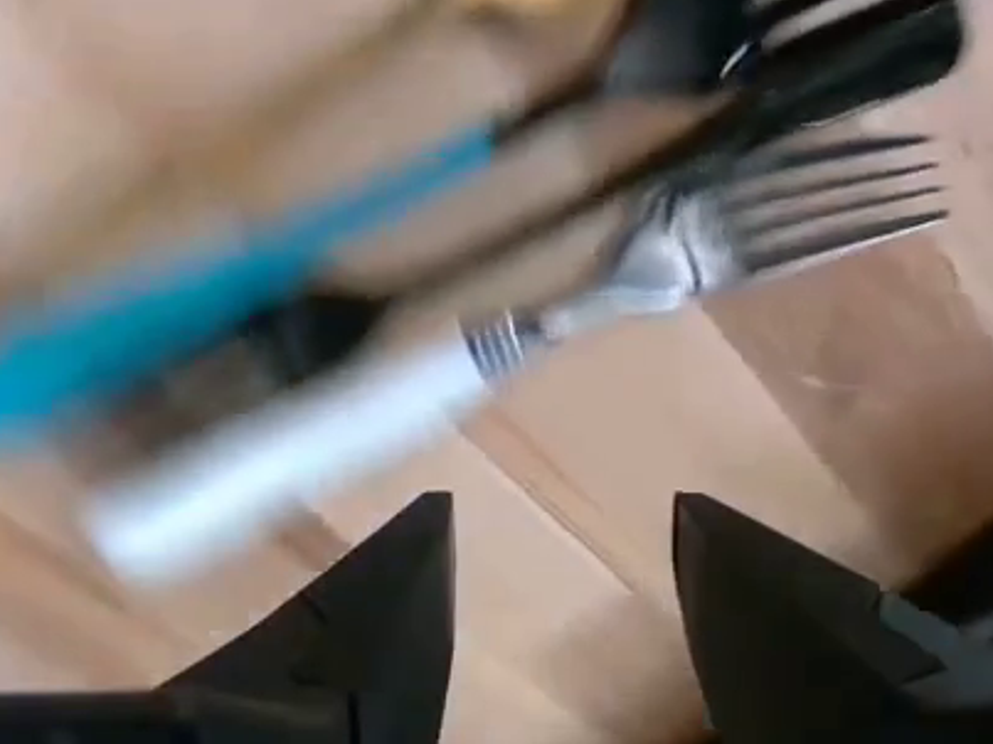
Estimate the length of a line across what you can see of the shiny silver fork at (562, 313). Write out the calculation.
Physical span ~ 19.0 cm
Edges: (92, 532), (923, 145)
Apparent span = sqrt((923 - 92)**2 + (532 - 145)**2) = 917 px
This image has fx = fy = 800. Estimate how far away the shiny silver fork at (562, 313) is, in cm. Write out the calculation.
Distance = focal length * physical span / apparent span = 800 * 19.0 / 917 = 16.6 cm
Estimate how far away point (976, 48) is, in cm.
15.1
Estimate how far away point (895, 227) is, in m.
0.164
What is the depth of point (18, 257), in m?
0.146
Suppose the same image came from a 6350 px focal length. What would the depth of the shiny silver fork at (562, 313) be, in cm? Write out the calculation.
Distance = focal length * physical span / apparent span = 6350 * 19.0 / 917 = 131.6 cm
